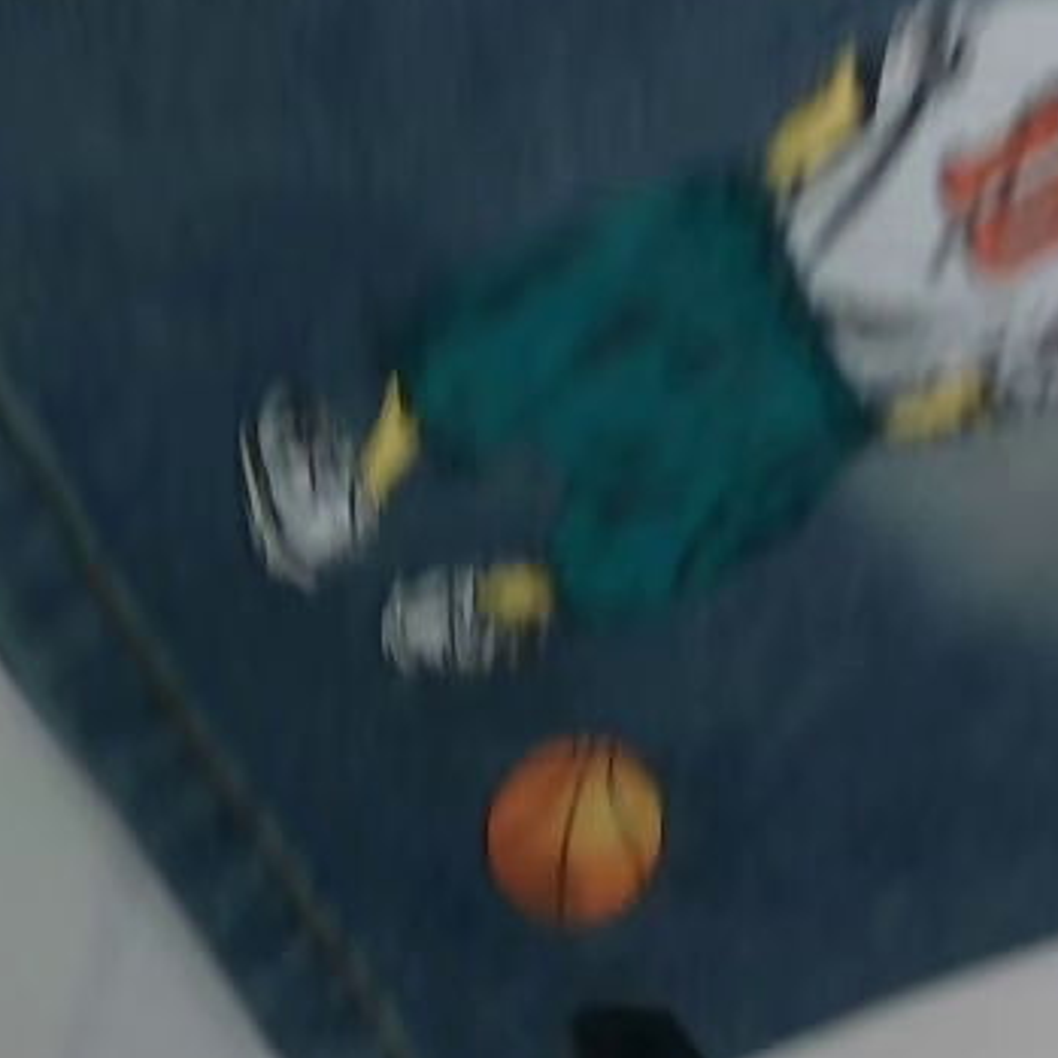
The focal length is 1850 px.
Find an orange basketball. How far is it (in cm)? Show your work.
Position in the image: (574, 816)
Opposite edges: (574, 738), (574, 926)
Size in pixels = 926 - 738 = 188 px
Actual size ≈ 3.0 cm
Depth = focal length · actual size / size in pixels = 1850 · 3.0 / 188 = 29.5 cm
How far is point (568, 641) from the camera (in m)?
0.278
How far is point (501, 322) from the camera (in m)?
0.265
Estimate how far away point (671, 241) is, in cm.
26.5
